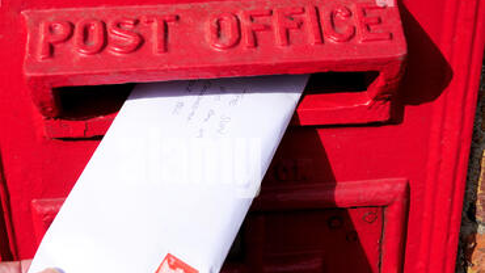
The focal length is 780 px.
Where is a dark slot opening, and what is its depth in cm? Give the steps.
Position in the image: (121, 92)
Edge pixels: (58, 103), (378, 74)
Size in the image = √((378 - 58)² + (103 - 74)²) = 321 px
Actual size ≈ 20.3 cm
Depth = focal length × actual size / size in the image = 780 × 20.3 / 321 = 49.3 cm
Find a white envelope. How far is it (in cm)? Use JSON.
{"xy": [168, 196], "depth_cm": 45.6}
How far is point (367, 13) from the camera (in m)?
0.449
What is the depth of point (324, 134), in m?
0.491
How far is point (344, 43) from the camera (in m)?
0.438
